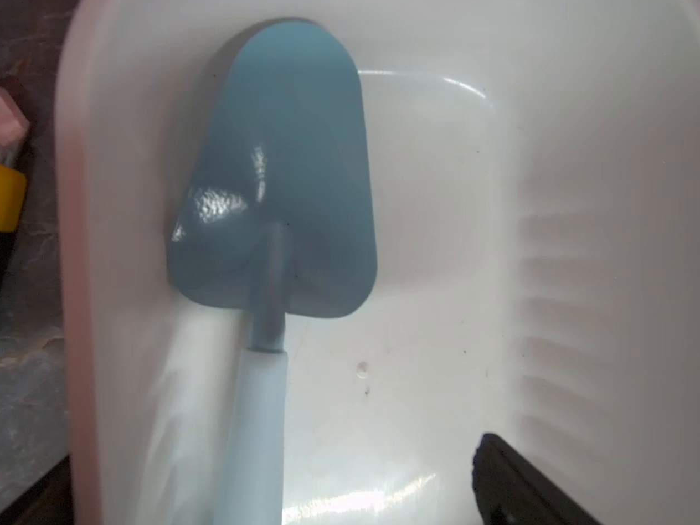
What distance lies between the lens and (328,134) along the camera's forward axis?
120 millimetres

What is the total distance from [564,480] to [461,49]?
16.7 centimetres

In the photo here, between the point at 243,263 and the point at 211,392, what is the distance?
0.163 feet

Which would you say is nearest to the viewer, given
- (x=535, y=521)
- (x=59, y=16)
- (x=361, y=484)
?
(x=535, y=521)

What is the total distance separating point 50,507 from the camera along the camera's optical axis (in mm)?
66

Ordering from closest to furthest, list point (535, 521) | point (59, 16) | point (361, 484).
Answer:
point (535, 521) → point (59, 16) → point (361, 484)

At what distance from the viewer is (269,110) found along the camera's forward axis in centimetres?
11.3

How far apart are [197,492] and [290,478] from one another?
0.04m

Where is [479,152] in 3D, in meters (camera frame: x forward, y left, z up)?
(0.154, -0.049, 0.041)

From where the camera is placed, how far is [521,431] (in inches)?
6.90

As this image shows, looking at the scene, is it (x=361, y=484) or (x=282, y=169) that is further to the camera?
(x=361, y=484)

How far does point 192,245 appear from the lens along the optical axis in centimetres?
11.6

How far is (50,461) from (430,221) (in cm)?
16.4

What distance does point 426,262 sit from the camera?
0.15 m

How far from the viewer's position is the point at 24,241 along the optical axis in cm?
11.5

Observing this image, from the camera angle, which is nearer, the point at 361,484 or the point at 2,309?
the point at 2,309

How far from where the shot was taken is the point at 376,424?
0.514ft

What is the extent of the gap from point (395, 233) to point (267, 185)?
5.4 cm

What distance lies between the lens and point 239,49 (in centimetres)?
10.9

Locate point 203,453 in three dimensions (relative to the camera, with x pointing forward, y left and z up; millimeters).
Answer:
(135, 55, -66)

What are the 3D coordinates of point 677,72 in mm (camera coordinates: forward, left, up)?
(116, -88, 49)

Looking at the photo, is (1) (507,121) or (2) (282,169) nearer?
(2) (282,169)
